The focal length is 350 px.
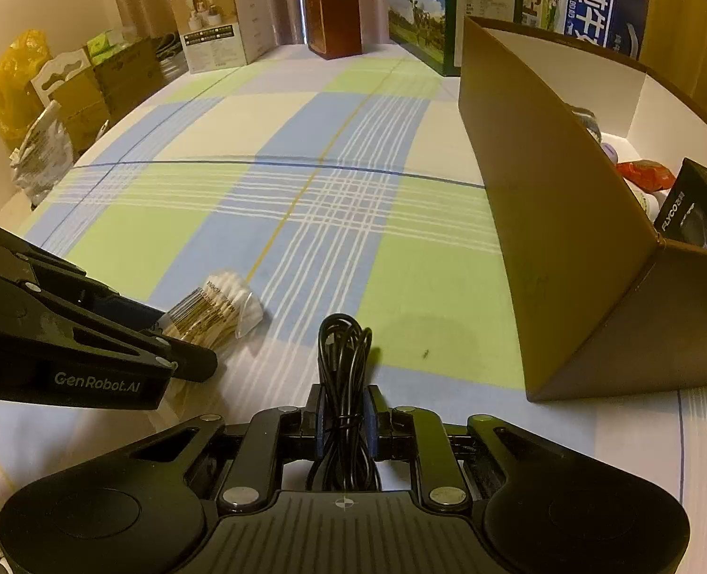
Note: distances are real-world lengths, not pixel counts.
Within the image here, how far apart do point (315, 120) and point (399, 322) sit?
27.0 cm

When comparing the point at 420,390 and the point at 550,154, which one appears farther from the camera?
the point at 420,390

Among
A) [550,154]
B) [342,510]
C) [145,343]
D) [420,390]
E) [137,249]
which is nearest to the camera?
[342,510]

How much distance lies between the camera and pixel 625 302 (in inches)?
3.45

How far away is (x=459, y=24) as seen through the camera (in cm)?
37.1

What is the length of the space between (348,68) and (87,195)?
1.358 ft

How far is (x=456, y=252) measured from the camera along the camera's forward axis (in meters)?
0.230

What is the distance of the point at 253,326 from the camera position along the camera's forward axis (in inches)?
7.89

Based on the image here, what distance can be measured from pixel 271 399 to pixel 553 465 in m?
0.142

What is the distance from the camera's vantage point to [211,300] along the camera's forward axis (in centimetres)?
18.6

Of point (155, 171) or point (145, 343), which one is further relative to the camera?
point (155, 171)

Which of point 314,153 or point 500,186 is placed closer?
point 500,186

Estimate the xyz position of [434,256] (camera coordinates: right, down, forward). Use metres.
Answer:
(0.053, -0.020, 0.228)

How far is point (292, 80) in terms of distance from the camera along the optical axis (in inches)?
17.98

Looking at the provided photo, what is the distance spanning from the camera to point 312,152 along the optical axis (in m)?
0.318

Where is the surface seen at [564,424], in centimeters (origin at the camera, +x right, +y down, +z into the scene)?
(11.1, 7.0, 15.1)

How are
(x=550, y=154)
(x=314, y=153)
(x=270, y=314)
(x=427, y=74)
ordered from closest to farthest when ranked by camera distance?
(x=550, y=154), (x=270, y=314), (x=314, y=153), (x=427, y=74)

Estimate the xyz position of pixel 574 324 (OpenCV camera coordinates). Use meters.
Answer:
(0.087, 0.013, 0.119)

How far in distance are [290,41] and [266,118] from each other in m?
0.409

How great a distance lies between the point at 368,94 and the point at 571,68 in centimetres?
25.3

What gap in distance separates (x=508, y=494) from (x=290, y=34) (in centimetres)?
82.1

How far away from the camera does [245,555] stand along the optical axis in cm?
3.9

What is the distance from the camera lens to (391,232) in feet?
0.805
